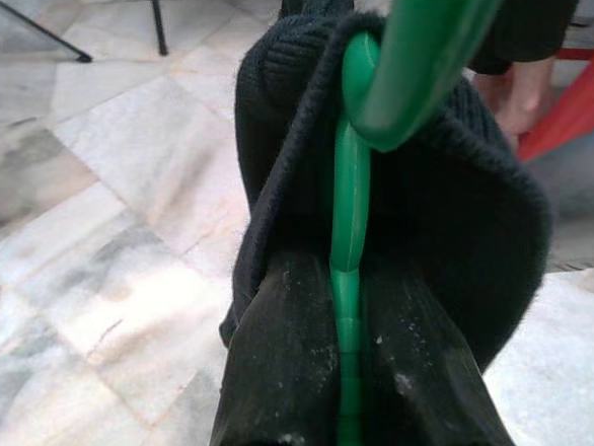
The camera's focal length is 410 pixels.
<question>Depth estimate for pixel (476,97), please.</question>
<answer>6.9 centimeters</answer>
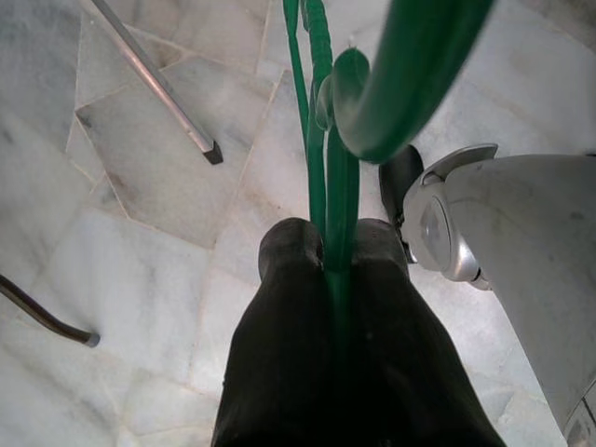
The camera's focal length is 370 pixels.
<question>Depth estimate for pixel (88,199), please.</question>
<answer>67.2 centimeters</answer>
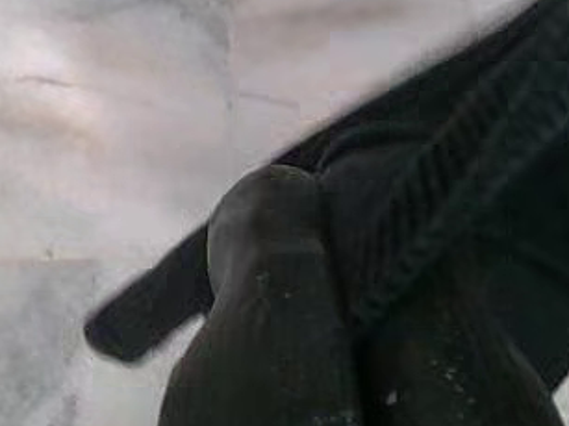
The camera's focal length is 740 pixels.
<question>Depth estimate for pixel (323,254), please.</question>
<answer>7.1 centimeters</answer>
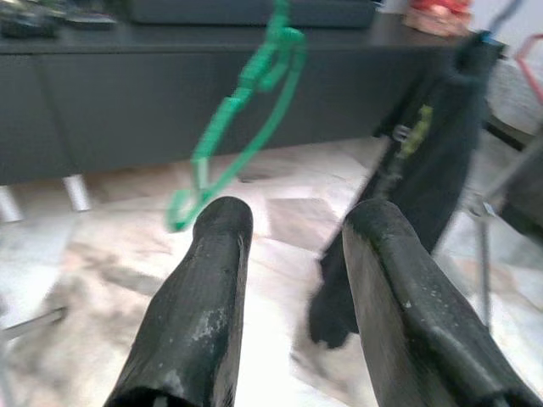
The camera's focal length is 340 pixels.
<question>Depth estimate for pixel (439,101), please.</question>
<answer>44.1 centimeters</answer>
